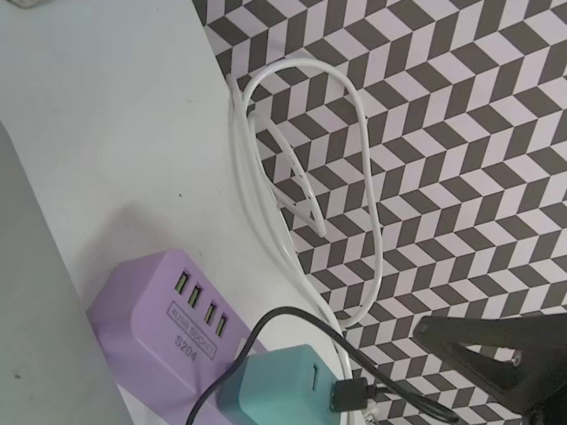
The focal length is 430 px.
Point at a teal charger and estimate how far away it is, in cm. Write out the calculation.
Location: (276, 395)
Edges: (220, 410), (332, 385)
Apparent size = sqrt((332 - 220)^2 + (410 - 385)^2) = 115 px
Physical size ≈ 5.4 cm
Depth = focal length * physical size / apparent size = 430 * 5.4 / 115 = 20.2 cm
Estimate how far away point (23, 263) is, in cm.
16.4
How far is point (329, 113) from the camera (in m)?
0.421
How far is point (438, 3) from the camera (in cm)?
37.3
